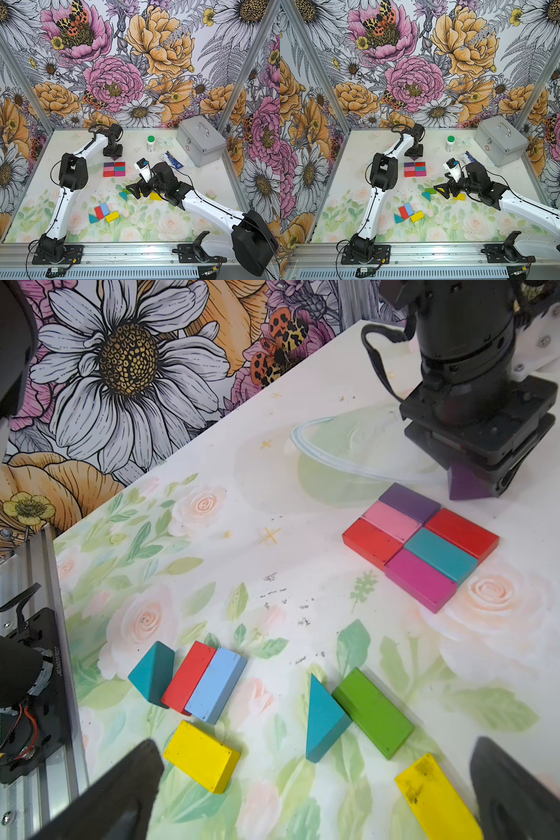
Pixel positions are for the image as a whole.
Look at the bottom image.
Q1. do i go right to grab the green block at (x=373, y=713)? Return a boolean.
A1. True

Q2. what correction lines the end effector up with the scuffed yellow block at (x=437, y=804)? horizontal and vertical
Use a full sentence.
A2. The gripper is lined up with the scuffed yellow block at (x=437, y=804) once it moves 7.7 cm right and 12.2 cm down.

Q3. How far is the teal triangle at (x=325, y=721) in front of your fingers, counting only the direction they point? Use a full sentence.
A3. To be level with the teal triangle at (x=325, y=721), the gripper must still advance 9.7 cm.

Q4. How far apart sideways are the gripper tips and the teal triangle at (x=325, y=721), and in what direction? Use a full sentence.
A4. The side offset from the fingertips to the teal triangle at (x=325, y=721) works out to 0.7 cm right.

